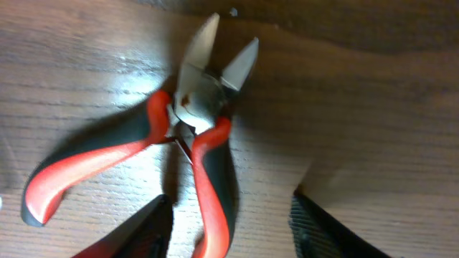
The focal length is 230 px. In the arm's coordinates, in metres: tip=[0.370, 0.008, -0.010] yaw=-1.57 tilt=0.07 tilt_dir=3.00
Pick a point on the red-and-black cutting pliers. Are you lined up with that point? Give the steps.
Red-and-black cutting pliers: pixel (198, 101)
Where the gripper would land: (226, 213)
Offset right in the picture ≈ -0.008 m
Offset up in the picture ≈ 0.051 m
Picture right, in the arm's axes = (cos(yaw), sin(yaw)) = (cos(-1.57), sin(-1.57)) = (0.001, -1.000)
Picture up, in the arm's axes = (-sin(yaw), cos(yaw)) = (1.000, 0.001)
Move = offset right · picture right + offset up · picture up = -0.008 · (0.001, -1.000) + 0.051 · (1.000, 0.001) = (0.051, 0.008) m
Target = tip + move = (0.370, 0.008) + (0.051, 0.008) = (0.421, 0.016) m
Distance to move = √(0.051² + 0.008²) = 0.052 m
Lined up (within 0.02 m)? 0.052 ≥ 0.02, so no
